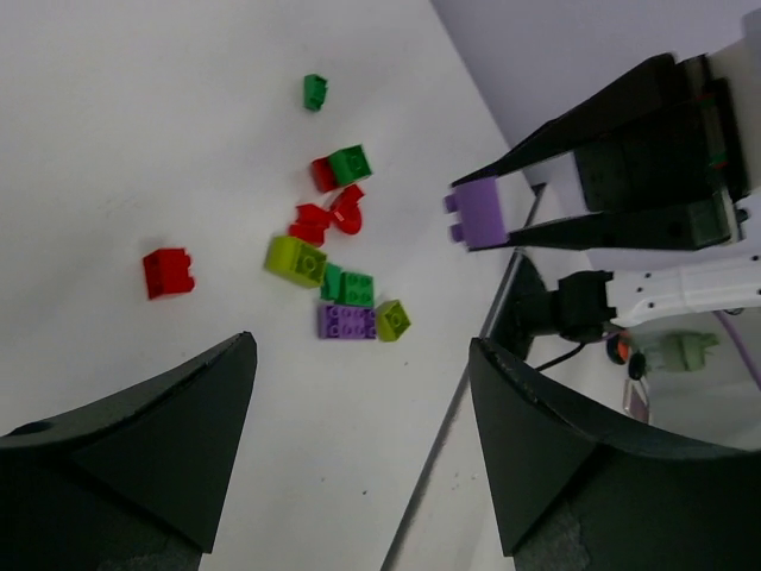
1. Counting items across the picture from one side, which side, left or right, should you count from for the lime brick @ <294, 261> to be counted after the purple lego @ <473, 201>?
Right.
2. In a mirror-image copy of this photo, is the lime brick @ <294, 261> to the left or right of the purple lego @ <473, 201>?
Right.
